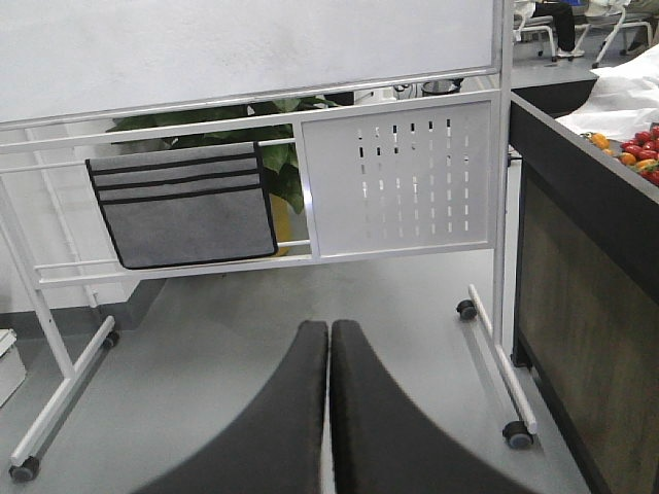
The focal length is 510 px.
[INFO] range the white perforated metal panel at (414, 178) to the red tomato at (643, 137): 45 centimetres.
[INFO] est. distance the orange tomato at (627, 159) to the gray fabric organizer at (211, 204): 85 centimetres.
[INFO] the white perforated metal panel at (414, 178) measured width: 42 centimetres.
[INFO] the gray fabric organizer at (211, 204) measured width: 40 centimetres.
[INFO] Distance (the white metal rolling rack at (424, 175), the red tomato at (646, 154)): 44 centimetres.
